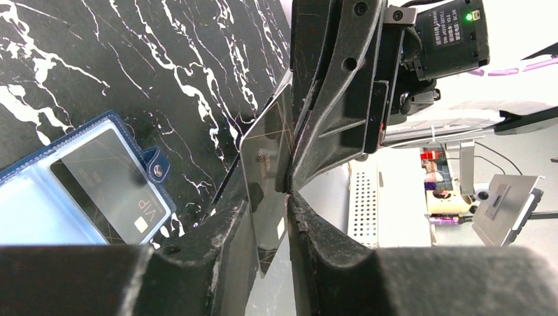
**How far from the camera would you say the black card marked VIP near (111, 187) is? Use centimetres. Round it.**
22

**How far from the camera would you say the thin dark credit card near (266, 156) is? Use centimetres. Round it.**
13

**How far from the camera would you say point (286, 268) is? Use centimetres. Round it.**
47

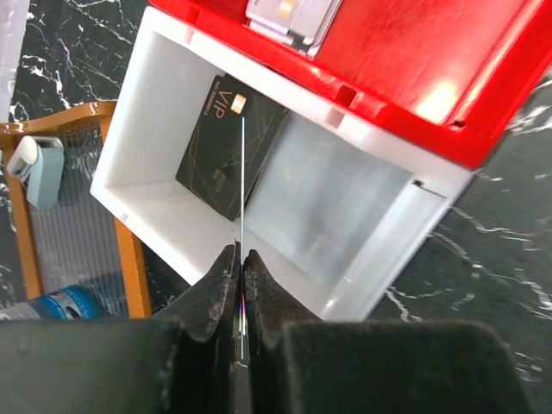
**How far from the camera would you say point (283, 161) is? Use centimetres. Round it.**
25

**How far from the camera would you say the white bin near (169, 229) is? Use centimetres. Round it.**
23

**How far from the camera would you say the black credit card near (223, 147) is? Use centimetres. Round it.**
26

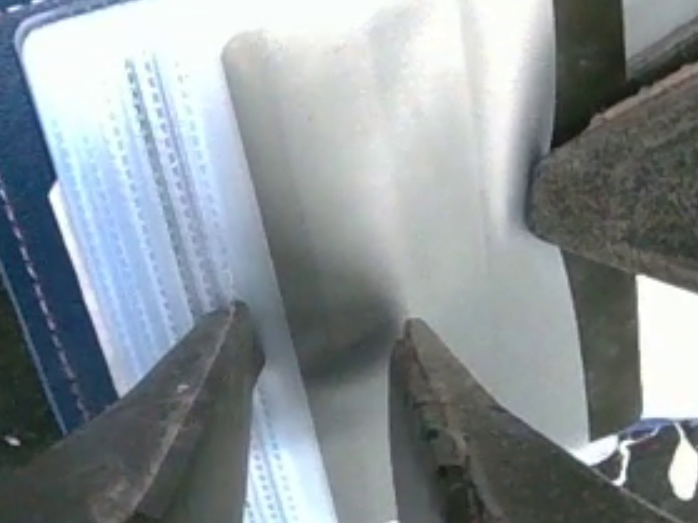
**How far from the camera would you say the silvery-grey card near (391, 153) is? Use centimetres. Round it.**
15

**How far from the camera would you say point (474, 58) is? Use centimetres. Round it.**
15

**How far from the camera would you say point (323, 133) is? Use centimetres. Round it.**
15

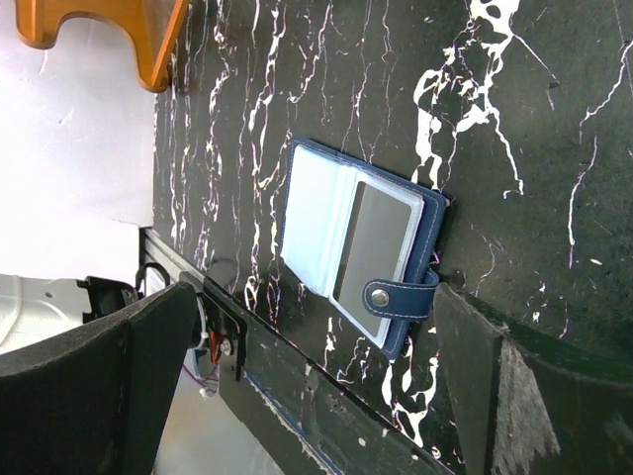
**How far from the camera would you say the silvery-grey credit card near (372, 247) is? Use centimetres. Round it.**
26

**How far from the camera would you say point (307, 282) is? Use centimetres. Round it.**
32

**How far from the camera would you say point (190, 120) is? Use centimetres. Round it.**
56

